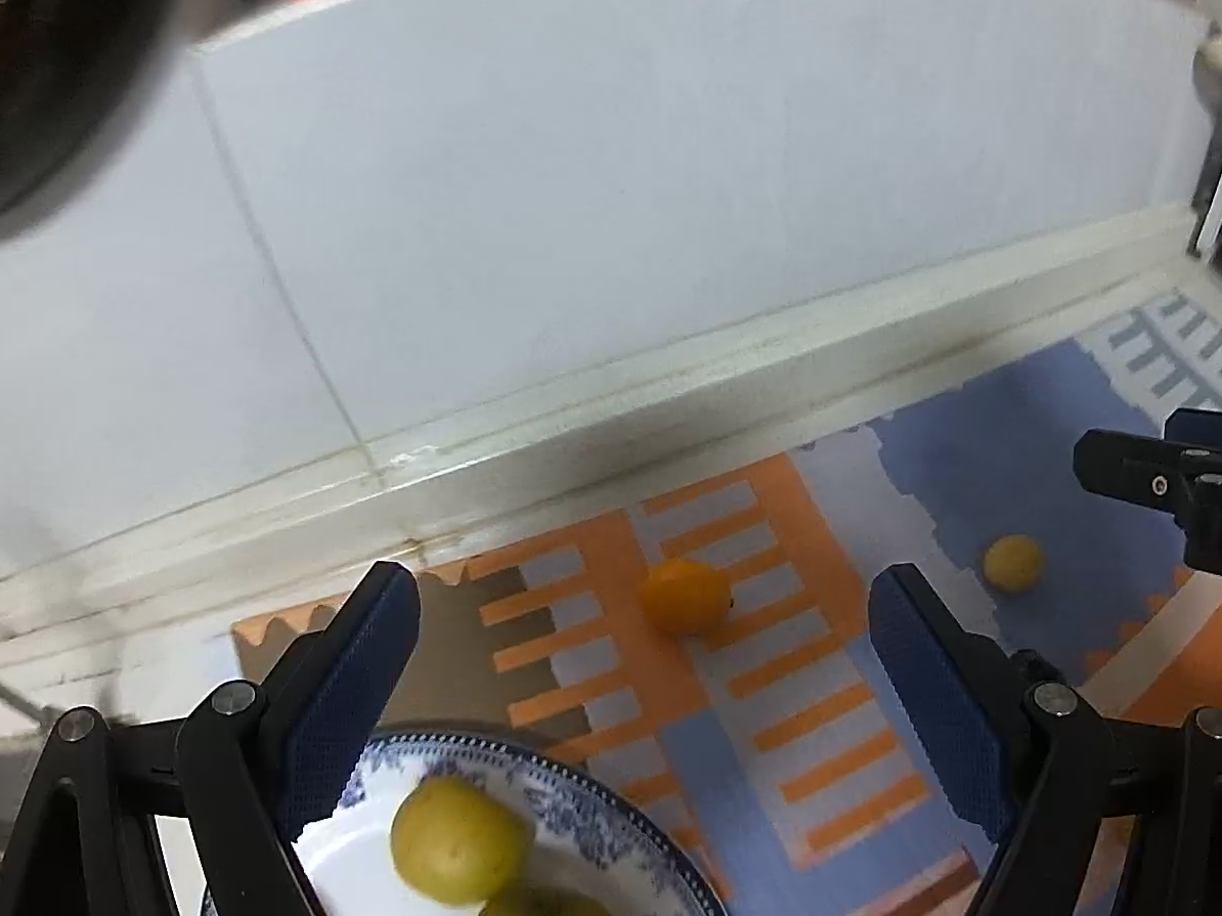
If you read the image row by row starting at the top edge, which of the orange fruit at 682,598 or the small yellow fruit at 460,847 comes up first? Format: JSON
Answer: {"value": "the orange fruit"}
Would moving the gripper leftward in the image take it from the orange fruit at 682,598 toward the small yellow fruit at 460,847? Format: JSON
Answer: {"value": "yes"}
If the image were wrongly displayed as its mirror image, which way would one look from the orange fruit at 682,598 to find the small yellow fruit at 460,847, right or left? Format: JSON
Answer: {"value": "right"}
